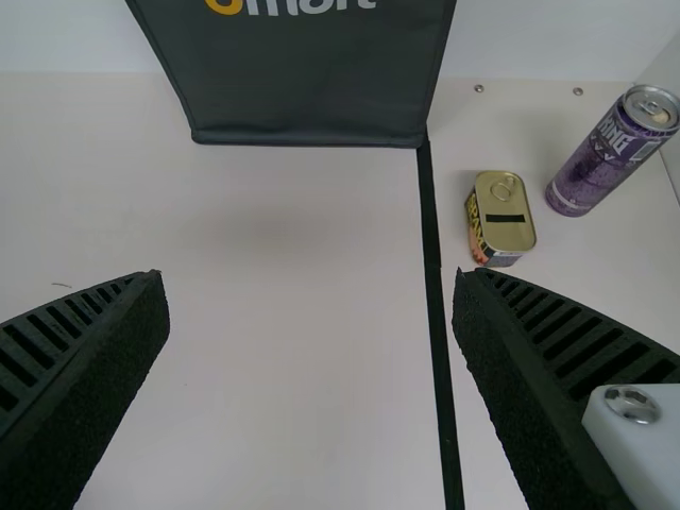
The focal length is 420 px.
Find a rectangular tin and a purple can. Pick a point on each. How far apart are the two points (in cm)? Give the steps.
Rectangular tin: pixel (502, 219), depth: about 44.5 cm
Purple can: pixel (607, 159), depth: about 40.8 cm
Offset in the image plane: about 10.6 cm
Depth offset = 44.5 - 40.8 = 3.7 cm
Straight-line distance = sqrt(offset in the image plane^2 + depth offset^2) = sqrt(10.6^2 + 3.7^2) = 11.2 cm
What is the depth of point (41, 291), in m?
0.452
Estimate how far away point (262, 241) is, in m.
0.480
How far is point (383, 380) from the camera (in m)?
0.418
